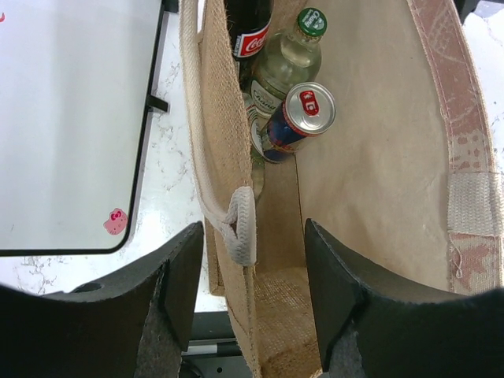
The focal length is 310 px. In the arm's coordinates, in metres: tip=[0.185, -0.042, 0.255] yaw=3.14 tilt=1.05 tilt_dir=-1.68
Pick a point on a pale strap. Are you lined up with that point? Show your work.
Pale strap: at (240, 242)
Going straight down, the gripper lands at: (253, 229)
Gap right in the picture ~ -0.008 m
Gap up in the picture ~ -0.006 m
Picture right, in the arm's axes = (cos(yaw), sin(yaw)) = (cos(3.14), sin(3.14)) = (-1.000, 0.002)
Picture up, in the arm's axes = (-sin(yaw), cos(yaw)) = (-0.002, -1.000)
Move = gap right * picture right + gap up * picture up = -0.008 * (-1.000, 0.002) + (-0.006) * (-0.002, -1.000) = (0.008, 0.006) m
Goal = tip + move = (0.185, -0.042) + (0.008, 0.006) = (0.193, -0.036) m
Length of the move = sqrt(0.008**2 + 0.006**2) = 0.010 m
Lined up (within 0.02 m)? 0.010 < 0.02, so yes
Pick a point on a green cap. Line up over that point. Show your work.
Green cap: at (312, 21)
Going straight down, the gripper lands at: (253, 229)
Gap right in the picture ~ 0.065 m
Gap up in the picture ~ 0.177 m
Picture right, in the arm's axes = (cos(yaw), sin(yaw)) = (cos(3.14), sin(3.14)) = (-1.000, 0.002)
Picture up, in the arm's axes = (-sin(yaw), cos(yaw)) = (-0.002, -1.000)
Move = gap right * picture right + gap up * picture up = 0.065 * (-1.000, 0.002) + 0.177 * (-0.002, -1.000) = (-0.065, -0.177) m
Goal = tip + move = (0.185, -0.042) + (-0.065, -0.177) = (0.120, -0.219) m
Length of the move = sqrt((-0.065)**2 + (-0.177)**2) = 0.189 m
Lined up before moving (within 0.02 m)? 0.189 >= 0.02, so no
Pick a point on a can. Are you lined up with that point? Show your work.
Can: at (305, 114)
Going straight down, the gripper lands at: (253, 229)
Gap right in the picture ~ 0.070 m
Gap up in the picture ~ 0.110 m
Picture right, in the arm's axes = (cos(yaw), sin(yaw)) = (cos(3.14), sin(3.14)) = (-1.000, 0.002)
Picture up, in the arm's axes = (-sin(yaw), cos(yaw)) = (-0.002, -1.000)
Move = gap right * picture right + gap up * picture up = 0.070 * (-1.000, 0.002) + 0.110 * (-0.002, -1.000) = (-0.070, -0.110) m
Goal = tip + move = (0.185, -0.042) + (-0.070, -0.110) = (0.115, -0.152) m
Length of the move = sqrt((-0.070)**2 + (-0.110)**2) = 0.130 m
Lined up (within 0.02 m)? 0.130 >= 0.02, so no
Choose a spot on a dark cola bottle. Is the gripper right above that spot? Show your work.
Dark cola bottle: at (249, 16)
Going straight down, the gripper lands at: (253, 229)
Gap right in the picture ~ 0.014 m
Gap up in the picture ~ 0.188 m
Picture right, in the arm's axes = (cos(yaw), sin(yaw)) = (cos(3.14), sin(3.14)) = (-1.000, 0.002)
Picture up, in the arm's axes = (-sin(yaw), cos(yaw)) = (-0.002, -1.000)
Move = gap right * picture right + gap up * picture up = 0.014 * (-1.000, 0.002) + 0.188 * (-0.002, -1.000) = (-0.014, -0.188) m
Goal = tip + move = (0.185, -0.042) + (-0.014, -0.188) = (0.171, -0.230) m
Length of the move = sqrt((-0.014)**2 + (-0.188)**2) = 0.189 m
Lined up (within 0.02 m)? 0.189 >= 0.02, so no
